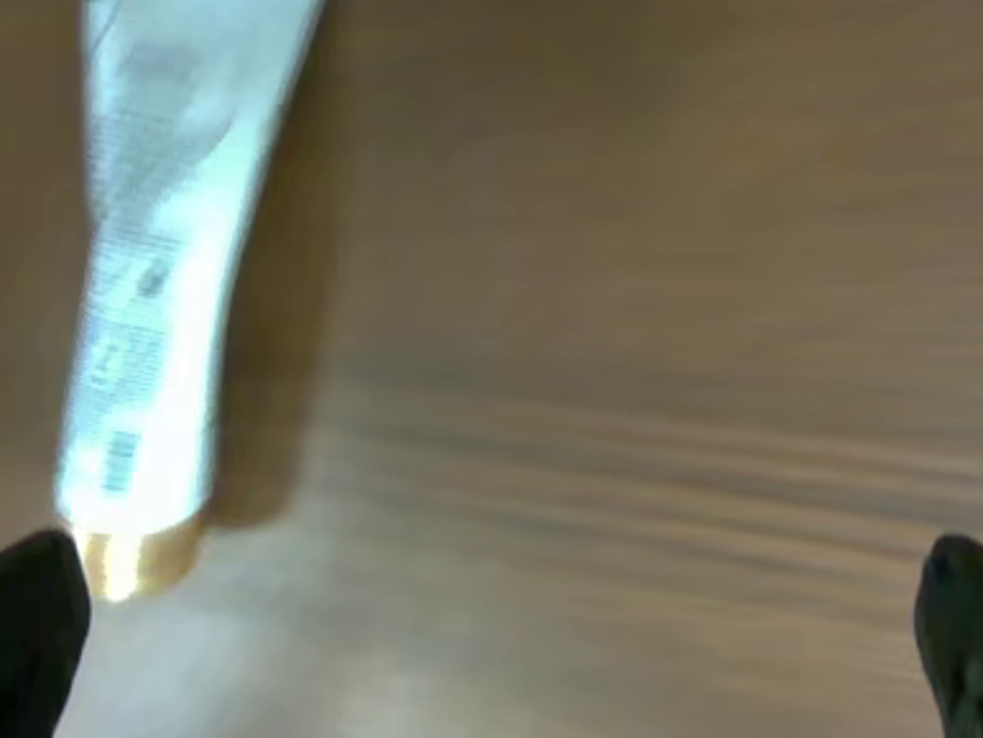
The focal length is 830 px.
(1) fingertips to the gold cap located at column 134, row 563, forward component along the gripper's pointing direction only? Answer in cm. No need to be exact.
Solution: About 14 cm.
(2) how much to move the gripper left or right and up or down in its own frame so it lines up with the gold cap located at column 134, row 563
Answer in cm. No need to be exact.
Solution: Shift 12 cm left and 13 cm down.
